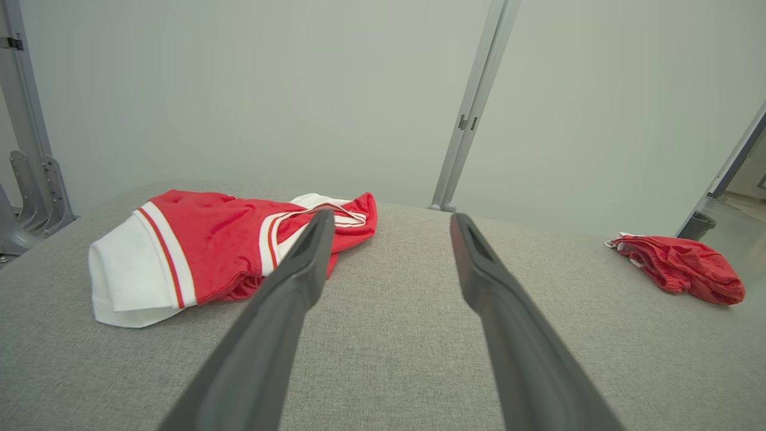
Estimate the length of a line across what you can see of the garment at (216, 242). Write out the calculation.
Actual size ~ 28.8 cm
Edges: (91, 276), (373, 200)
Size in pixels = sqrt((373 - 91)**2 + (276 - 200)**2) = 292 px
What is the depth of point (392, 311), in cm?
27.3
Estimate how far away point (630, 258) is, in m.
0.480
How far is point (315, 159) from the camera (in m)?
0.733
